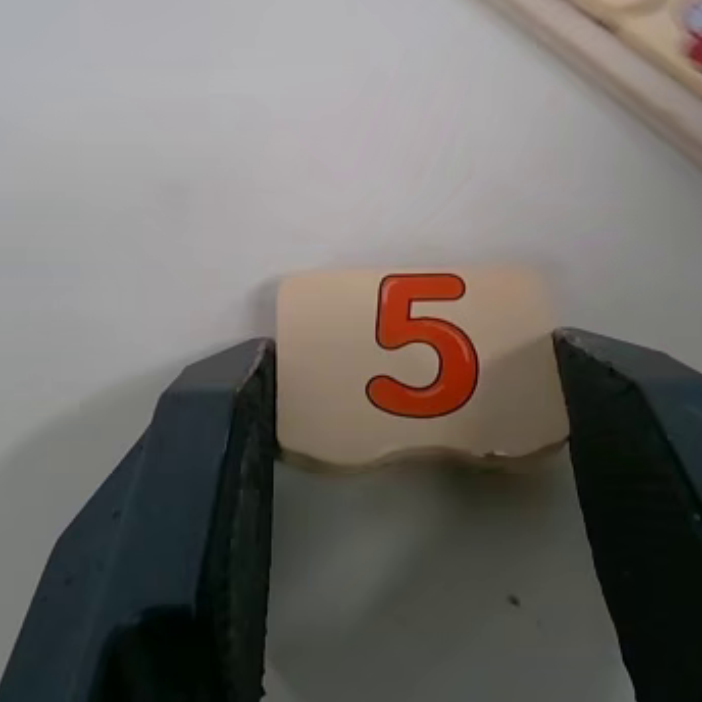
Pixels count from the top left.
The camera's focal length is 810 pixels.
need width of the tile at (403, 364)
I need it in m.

Best guess: 0.034 m.

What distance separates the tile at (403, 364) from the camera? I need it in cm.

Close to 9.9 cm.

